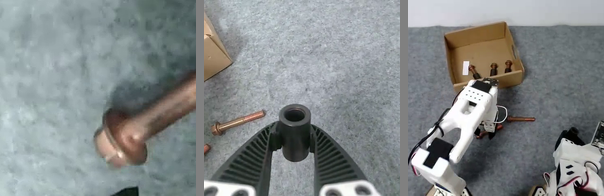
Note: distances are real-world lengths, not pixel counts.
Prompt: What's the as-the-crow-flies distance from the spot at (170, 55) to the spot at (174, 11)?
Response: 1.4 cm

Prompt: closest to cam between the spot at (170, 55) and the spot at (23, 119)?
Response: The spot at (170, 55)

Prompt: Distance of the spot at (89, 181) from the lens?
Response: 16.6 cm

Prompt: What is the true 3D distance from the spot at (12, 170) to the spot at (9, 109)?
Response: 2.9 cm

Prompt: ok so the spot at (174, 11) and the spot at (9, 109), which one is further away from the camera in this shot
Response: The spot at (9, 109)

